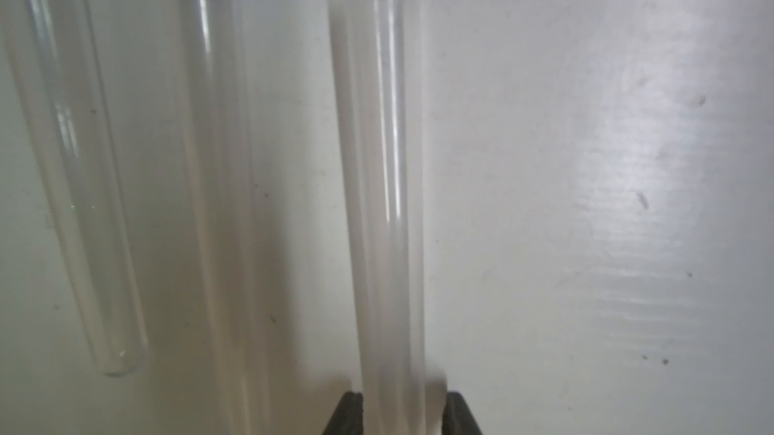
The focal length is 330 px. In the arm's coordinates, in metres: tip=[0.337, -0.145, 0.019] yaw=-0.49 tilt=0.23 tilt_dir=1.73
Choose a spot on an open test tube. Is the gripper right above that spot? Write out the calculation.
Open test tube: at (385, 189)
Spot straight below the gripper: (405, 395)
Offset right in the image ≈ -0.005 m
Offset up in the image ≈ 0.060 m
Image right, in the arm's axes = (cos(yaw), sin(yaw)) = (cos(-0.49), sin(-0.49)) = (0.882, -0.471)
Image up, in the arm's axes = (-sin(yaw), cos(yaw)) = (0.471, 0.882)
Move = offset right × image right + offset up × image up = -0.005 × (0.882, -0.471) + 0.060 × (0.471, 0.882) = (0.024, 0.055) m
Target = tip + move = (0.337, -0.145) + (0.024, 0.055) = (0.361, -0.090) m
Length of the move = √(0.024² + 0.055²) = 0.060 m
Lined up (within 0.02 m)? 0.060 ≥ 0.02, so no
